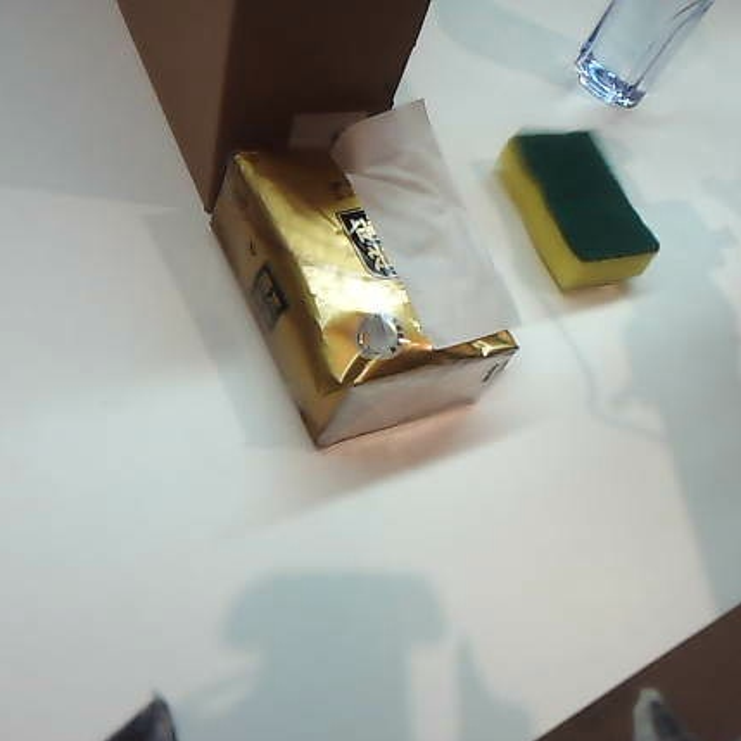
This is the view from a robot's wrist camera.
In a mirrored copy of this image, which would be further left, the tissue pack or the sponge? The sponge
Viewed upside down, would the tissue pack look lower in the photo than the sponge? No
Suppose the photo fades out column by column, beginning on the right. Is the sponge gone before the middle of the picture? Yes
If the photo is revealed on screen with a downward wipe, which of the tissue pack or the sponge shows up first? The sponge
